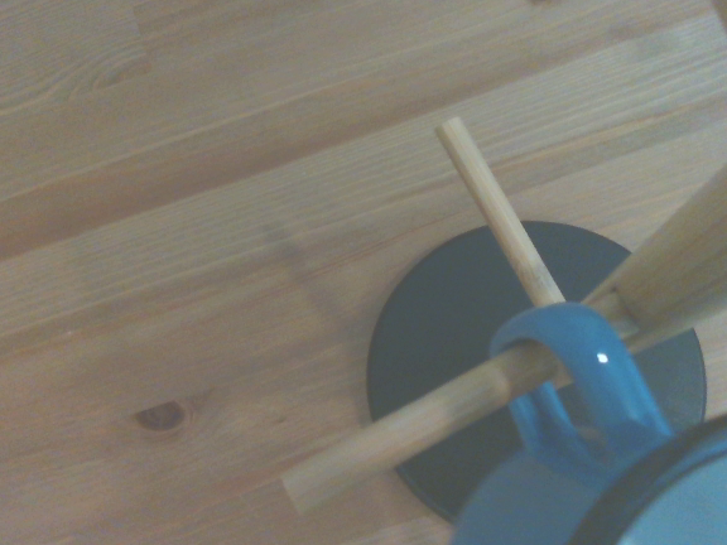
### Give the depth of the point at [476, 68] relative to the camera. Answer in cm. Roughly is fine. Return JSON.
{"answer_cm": 42}

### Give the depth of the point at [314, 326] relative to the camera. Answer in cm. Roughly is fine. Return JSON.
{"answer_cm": 39}

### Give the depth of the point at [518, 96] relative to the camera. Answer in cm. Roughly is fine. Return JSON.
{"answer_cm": 41}

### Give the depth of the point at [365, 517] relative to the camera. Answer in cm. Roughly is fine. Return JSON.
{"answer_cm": 37}

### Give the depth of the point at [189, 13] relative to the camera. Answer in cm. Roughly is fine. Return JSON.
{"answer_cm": 44}

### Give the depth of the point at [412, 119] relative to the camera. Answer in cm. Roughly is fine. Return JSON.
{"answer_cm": 42}

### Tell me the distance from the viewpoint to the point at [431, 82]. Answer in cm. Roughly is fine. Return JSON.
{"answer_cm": 42}

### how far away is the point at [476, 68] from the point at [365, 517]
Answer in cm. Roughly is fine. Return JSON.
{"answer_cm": 24}

